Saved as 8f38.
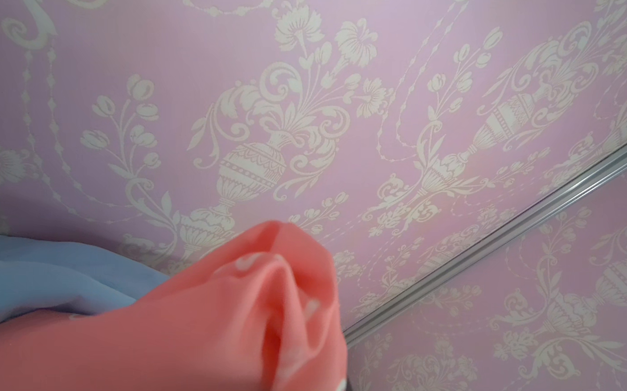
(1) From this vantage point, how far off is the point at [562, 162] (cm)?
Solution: 56.4
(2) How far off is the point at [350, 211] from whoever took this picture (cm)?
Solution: 51.0
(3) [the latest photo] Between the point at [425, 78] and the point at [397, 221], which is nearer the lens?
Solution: point at [425, 78]
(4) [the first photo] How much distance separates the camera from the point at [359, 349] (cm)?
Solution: 89.5
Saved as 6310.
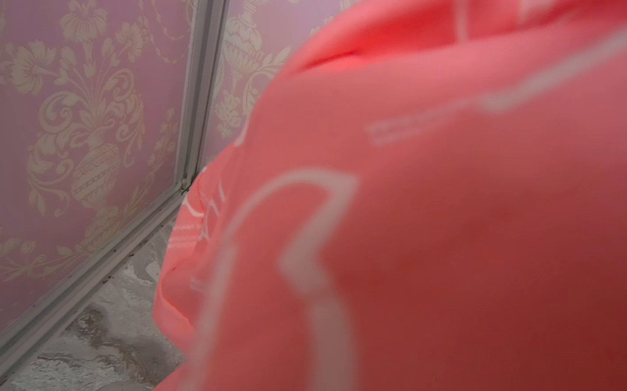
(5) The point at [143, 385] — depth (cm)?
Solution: 38.2
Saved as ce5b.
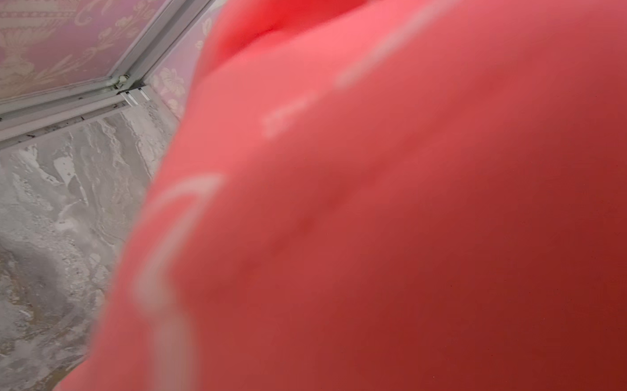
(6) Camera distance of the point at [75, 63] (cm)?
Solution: 44.6
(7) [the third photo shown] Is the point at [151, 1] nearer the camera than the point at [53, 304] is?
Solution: no
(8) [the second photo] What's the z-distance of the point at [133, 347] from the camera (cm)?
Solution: 40.6
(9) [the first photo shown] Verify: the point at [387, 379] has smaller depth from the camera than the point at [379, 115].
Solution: no
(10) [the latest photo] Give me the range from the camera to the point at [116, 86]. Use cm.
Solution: 54.0
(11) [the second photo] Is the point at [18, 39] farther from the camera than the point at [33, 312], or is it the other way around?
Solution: point at [33, 312]
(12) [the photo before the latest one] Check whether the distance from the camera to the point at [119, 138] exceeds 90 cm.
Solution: no
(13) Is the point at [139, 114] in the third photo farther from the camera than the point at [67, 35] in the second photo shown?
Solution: yes
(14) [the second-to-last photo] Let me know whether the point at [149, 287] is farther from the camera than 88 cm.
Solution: no
